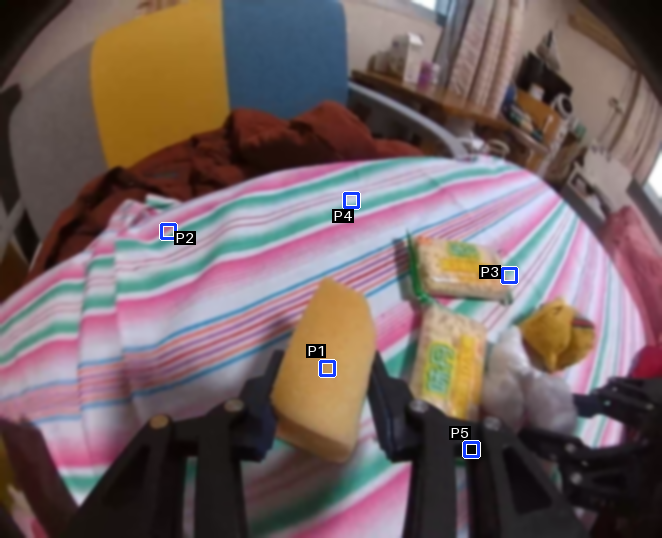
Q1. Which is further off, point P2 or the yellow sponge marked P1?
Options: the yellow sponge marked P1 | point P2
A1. point P2

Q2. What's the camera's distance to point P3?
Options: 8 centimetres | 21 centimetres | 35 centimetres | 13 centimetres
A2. 21 centimetres

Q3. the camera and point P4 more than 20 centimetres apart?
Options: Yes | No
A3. Yes

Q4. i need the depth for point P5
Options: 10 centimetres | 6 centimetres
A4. 6 centimetres

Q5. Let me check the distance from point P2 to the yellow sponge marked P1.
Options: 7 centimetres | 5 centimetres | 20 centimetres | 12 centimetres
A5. 20 centimetres

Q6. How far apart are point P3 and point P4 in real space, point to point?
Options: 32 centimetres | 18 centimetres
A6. 18 centimetres

